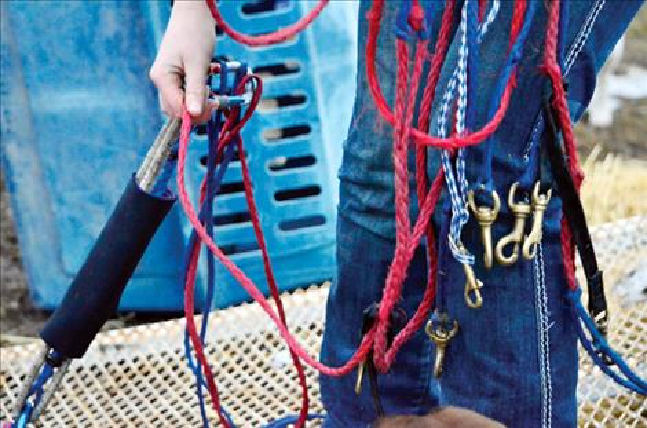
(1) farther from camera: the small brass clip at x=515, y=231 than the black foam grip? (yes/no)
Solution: No
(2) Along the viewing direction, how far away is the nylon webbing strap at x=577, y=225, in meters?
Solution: Around 1.61 m
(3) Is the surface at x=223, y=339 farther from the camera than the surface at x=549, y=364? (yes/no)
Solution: Yes
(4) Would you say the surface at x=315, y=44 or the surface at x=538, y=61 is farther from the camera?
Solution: The surface at x=315, y=44
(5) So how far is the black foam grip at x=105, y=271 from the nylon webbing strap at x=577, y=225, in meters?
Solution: Around 0.52 m
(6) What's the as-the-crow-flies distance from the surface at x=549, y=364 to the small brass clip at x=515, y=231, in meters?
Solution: Around 0.16 m
